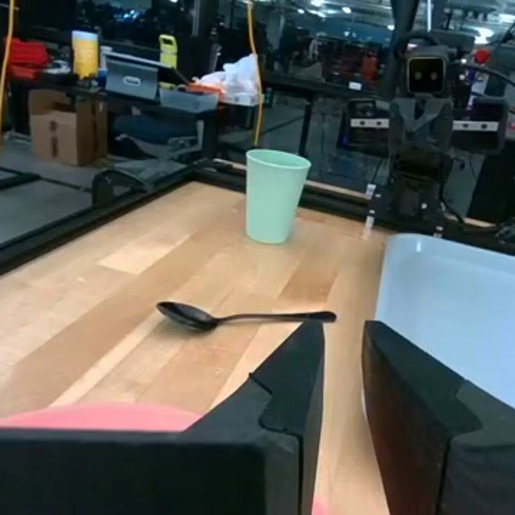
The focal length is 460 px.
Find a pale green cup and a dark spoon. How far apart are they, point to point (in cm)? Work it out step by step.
Pale green cup: at (276, 169), depth ≈ 56.5 cm
Dark spoon: at (188, 315), depth ≈ 39.9 cm
Offset in the image plane ≈ 17.3 cm
Depth offset = 56.5 - 39.9 = 16.6 cm
Distance = √(offset in the image plane² + depth offset²) = √(17.3² + 16.6²) = 24.0 cm
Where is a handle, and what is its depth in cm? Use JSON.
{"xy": [283, 315], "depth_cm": 44.8}
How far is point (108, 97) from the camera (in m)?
1.999
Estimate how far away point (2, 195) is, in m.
2.716
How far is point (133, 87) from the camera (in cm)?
197.5
